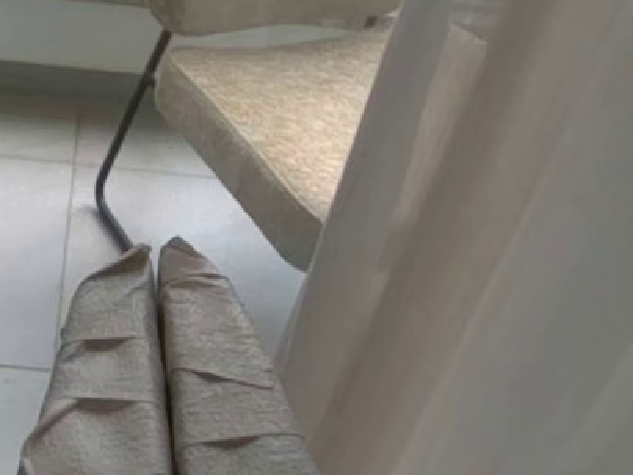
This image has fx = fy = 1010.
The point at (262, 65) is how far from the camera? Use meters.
Around 1.70 metres.
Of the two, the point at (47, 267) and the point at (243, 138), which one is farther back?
The point at (47, 267) is deeper.
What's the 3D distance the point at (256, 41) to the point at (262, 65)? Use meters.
~0.09 metres
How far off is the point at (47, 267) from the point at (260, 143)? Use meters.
They're about 0.51 metres apart.
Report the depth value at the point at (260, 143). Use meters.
Around 1.46 metres.
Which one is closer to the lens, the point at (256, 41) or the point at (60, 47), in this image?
I'd say the point at (256, 41).
